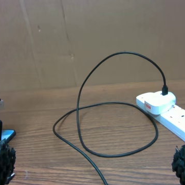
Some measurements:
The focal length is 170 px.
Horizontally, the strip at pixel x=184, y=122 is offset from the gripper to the right.
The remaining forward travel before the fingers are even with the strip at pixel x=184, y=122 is 0.215 meters.
